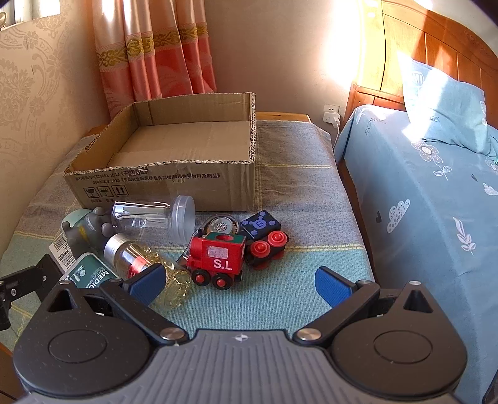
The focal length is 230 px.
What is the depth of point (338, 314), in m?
0.064
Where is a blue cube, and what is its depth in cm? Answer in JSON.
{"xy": [260, 224], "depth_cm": 24.5}
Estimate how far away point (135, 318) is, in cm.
6.0
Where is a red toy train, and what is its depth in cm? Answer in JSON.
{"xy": [218, 255], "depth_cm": 20.1}
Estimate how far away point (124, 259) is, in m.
0.201
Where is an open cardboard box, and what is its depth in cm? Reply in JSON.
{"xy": [162, 183], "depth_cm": 25.1}
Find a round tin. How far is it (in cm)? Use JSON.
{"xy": [223, 225], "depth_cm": 26.4}
